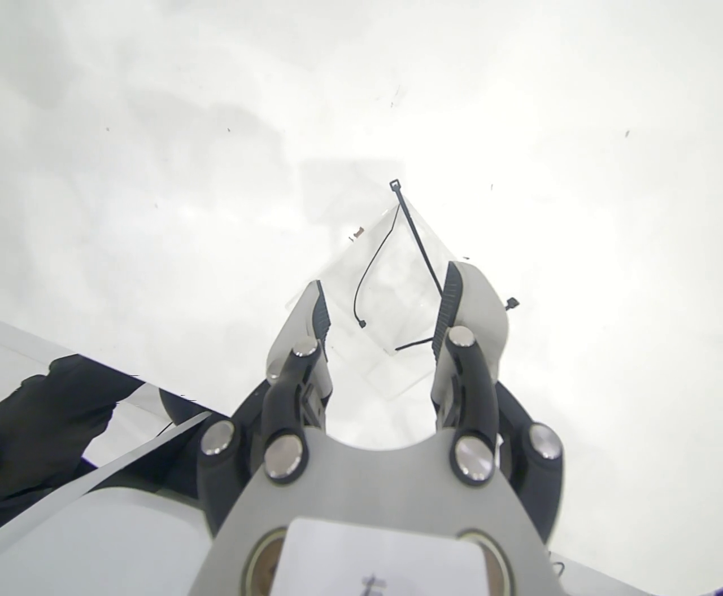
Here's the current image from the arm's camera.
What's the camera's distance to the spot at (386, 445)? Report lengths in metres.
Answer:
It's about 0.225 m away.
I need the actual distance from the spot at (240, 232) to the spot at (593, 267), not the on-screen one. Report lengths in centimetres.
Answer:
It comes to 24.1 cm.
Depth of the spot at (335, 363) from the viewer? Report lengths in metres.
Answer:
Its depth is about 0.203 m.
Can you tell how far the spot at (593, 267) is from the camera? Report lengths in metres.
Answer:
Its depth is about 0.168 m.
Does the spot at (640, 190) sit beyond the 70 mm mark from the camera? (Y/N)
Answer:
Y
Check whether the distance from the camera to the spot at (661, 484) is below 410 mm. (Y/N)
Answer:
Y
